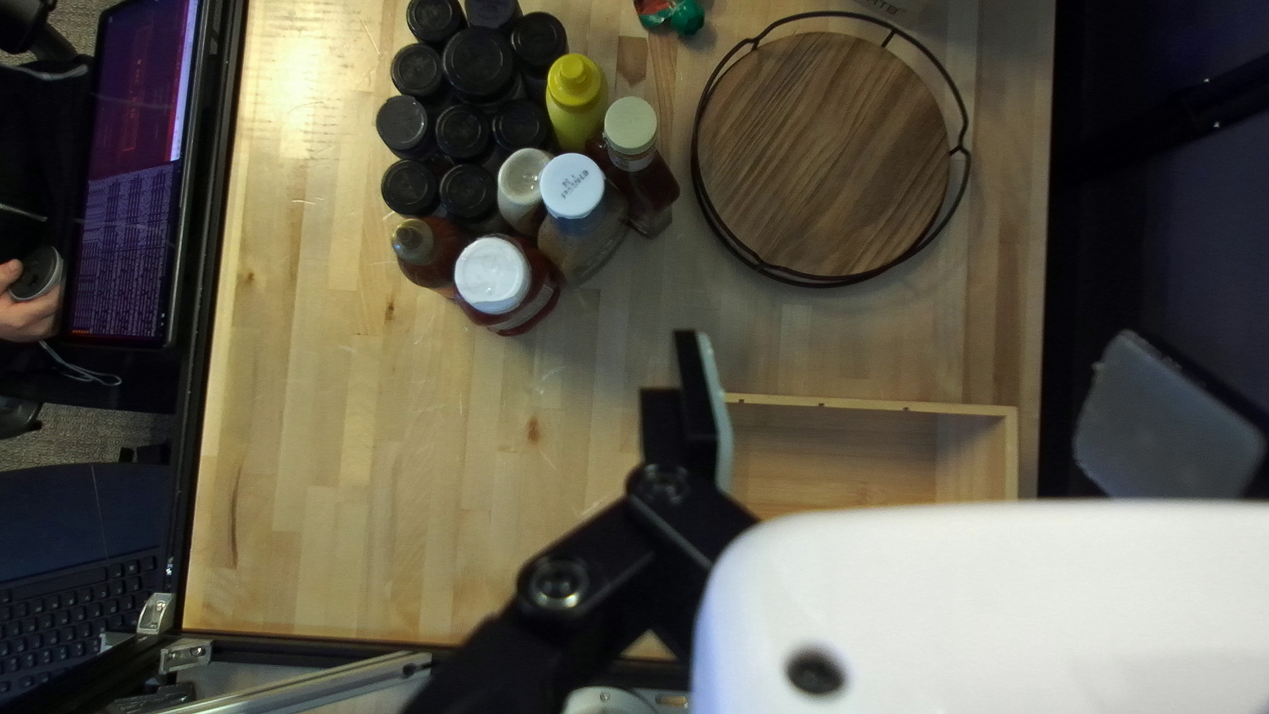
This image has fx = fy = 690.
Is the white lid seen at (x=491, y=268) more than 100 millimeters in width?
Nope.
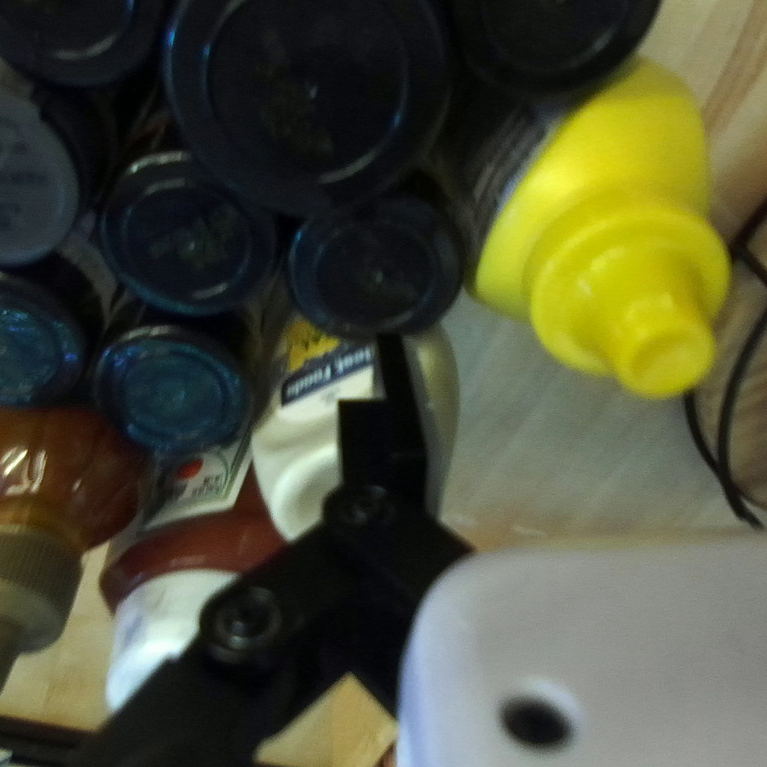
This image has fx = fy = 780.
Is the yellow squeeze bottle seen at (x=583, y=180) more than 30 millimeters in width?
Yep.
